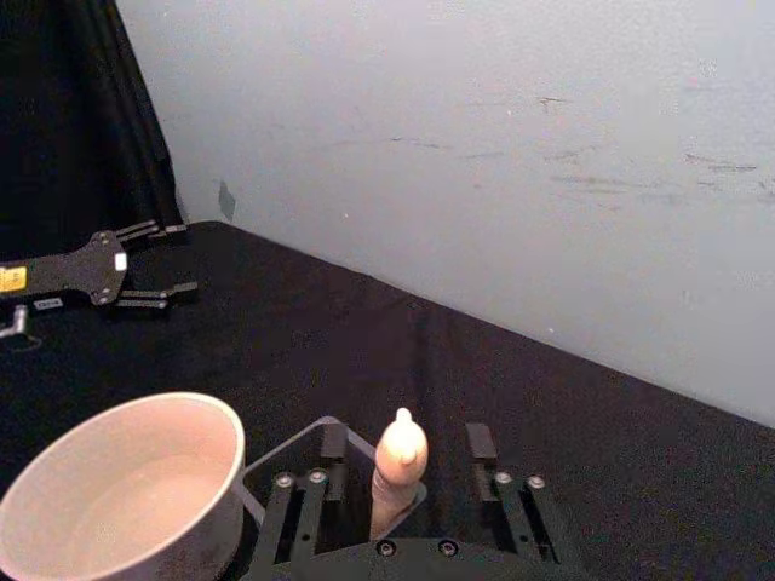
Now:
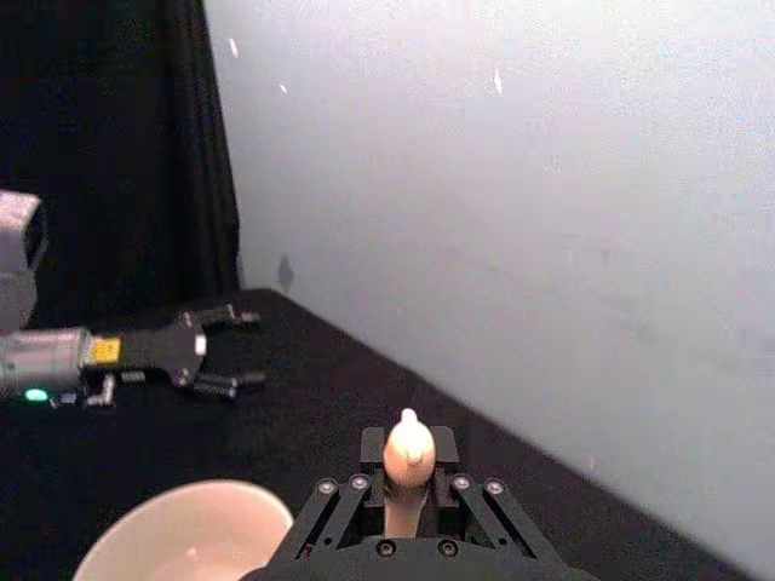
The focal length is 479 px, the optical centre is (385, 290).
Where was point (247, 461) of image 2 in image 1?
[200, 383]
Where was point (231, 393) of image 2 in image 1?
[161, 306]
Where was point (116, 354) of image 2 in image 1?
[24, 281]
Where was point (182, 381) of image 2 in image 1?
[103, 300]
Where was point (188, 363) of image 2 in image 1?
[108, 282]
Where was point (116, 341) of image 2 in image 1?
[22, 269]
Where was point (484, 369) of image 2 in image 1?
[438, 257]
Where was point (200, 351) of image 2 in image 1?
[120, 268]
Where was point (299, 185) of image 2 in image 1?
[221, 97]
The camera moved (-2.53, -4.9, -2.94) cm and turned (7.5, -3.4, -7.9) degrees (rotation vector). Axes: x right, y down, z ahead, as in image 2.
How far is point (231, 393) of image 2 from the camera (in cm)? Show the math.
Same point in image 1: (161, 306)
Lens distortion: small
Without the rotation = (161, 306) rotated by (-7.5, 3.4, 7.9) degrees = (189, 339)
Disparity in y = 339 - 393 = -54 px
Pixels from centre = 339 - 290 = 49 px
Depth = (focal length · move down - pixels from centre · move ahead) / disparity = (479 · (-4.9) - 49 · (-2.94)) / (-54) = (-2347.1 - (-144.06)) / (-54) = -2203.04 / (-54) = 40.8 cm
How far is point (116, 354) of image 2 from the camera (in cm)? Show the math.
Same point in image 1: (24, 281)
Lens distortion: small
Without the rotation = (24, 281) rotated by (-7.5, 3.4, 7.9) degrees = (67, 297)
Disparity in y = 297 - 354 = -57 px
Pixels from centre = 297 - 290 = 7 px
Depth = (focal length · move down - pixels from centre · move ahead) / disparity = (479 · (-4.9) - 7 · (-2.94)) / (-57) = (-2347.1 - (-20.58)) / (-57) = -2326.52 / (-57) = 40.8 cm
